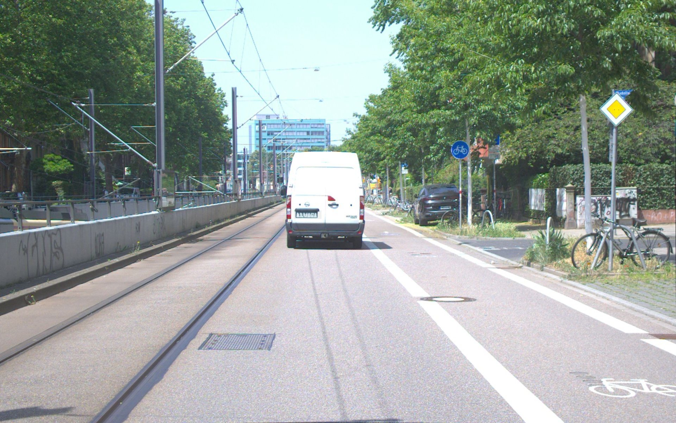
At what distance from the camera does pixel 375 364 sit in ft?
34.9

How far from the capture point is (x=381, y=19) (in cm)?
5049

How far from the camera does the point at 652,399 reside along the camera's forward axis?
8955 millimetres

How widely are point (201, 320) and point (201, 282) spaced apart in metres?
5.02

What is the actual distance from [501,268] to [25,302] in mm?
11172

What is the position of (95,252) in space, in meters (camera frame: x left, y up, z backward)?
(4.53, -0.85, -22.75)

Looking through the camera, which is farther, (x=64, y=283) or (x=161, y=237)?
(x=161, y=237)

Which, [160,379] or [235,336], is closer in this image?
[160,379]

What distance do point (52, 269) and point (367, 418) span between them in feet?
39.9

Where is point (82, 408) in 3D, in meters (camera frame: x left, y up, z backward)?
(1.76, -1.38, -8.35)

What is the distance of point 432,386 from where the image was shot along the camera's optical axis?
373 inches

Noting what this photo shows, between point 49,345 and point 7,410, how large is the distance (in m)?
3.90

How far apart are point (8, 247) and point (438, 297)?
238 inches

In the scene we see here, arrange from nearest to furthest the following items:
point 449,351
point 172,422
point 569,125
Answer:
point 172,422
point 449,351
point 569,125

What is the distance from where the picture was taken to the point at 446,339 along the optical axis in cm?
1253

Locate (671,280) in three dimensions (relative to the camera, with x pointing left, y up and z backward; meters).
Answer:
(-5.36, -1.16, -19.28)

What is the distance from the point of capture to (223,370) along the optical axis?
1012cm

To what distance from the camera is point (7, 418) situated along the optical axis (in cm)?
803

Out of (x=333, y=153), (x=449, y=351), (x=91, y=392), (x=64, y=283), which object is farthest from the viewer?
(x=333, y=153)

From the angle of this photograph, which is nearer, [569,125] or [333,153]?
[333,153]

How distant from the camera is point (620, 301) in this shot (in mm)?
16624

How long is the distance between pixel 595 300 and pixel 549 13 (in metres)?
6.56

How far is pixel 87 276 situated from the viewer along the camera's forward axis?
63.4 ft
